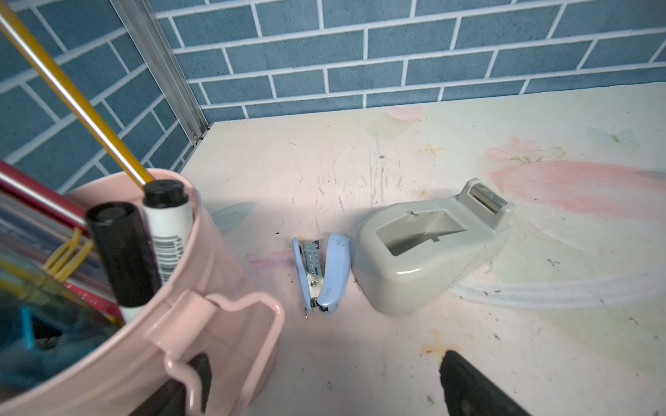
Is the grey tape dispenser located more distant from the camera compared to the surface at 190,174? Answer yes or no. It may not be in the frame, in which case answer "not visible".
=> no
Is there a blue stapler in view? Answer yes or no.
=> yes
